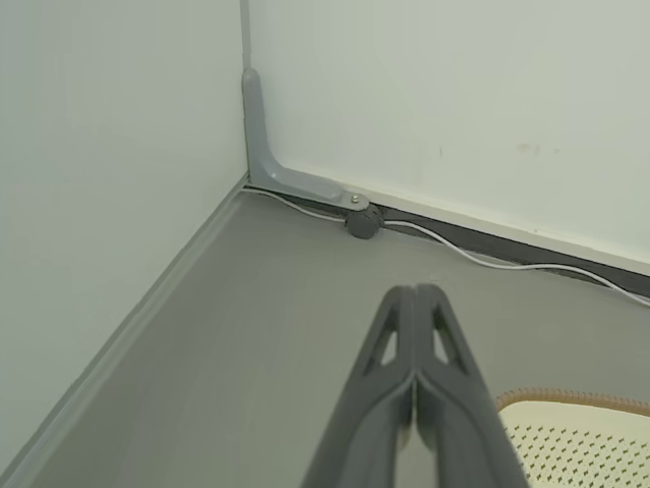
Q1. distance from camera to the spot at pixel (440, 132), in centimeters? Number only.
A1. 64.4

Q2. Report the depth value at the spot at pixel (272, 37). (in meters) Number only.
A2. 0.632

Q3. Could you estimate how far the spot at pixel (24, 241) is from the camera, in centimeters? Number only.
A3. 38.0

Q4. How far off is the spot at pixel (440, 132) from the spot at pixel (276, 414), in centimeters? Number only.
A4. 40.0

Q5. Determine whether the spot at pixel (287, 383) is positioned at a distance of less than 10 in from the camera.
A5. no

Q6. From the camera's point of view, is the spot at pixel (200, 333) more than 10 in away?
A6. yes

